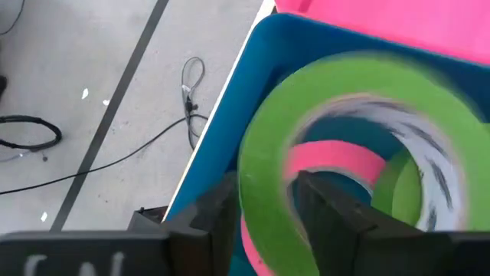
Prompt: If this photo were printed and then turned round through a full circle, which side would the green tape roll located at (344,75) be on, right or left?
Response: Right.

Prompt: Is the claim 'the green tape roll located at (344,75) is nearer the camera than the pink tape roll located at (332,153)' false?
Response: No.

Prompt: With scissors working down from the picture's top, which of the green tape roll located at (344,75) or the pink tape roll located at (332,153) do they reach first?
Response: The green tape roll.

Prompt: Hit the green tape roll located at (344,75) sideways toward the nearest side edge of the frame. Which way is that, left or right?
Response: Right.

